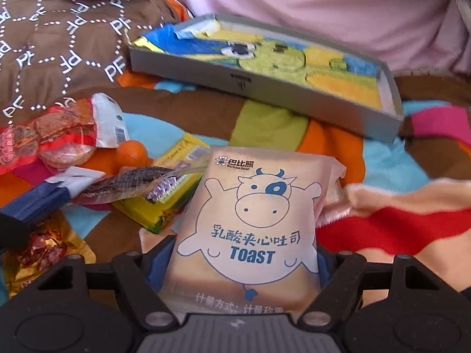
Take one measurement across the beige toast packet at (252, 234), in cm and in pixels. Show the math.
True size ~ 6.7 cm
Edges: (180, 220), (316, 247)
Size in pixels = sqrt((316 - 180)**2 + (247 - 220)**2) = 139 px
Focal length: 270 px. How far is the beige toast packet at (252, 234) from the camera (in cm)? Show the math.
Depth = focal length * true size / size in pixels = 270 * 6.7 / 139 = 13.0 cm
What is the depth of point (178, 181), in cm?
21.8
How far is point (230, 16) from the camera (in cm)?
46.5
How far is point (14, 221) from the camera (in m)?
0.114
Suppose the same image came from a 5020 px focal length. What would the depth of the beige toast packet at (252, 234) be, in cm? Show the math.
Depth = focal length * true size / size in pixels = 5020 * 6.7 / 139 = 242.0 cm
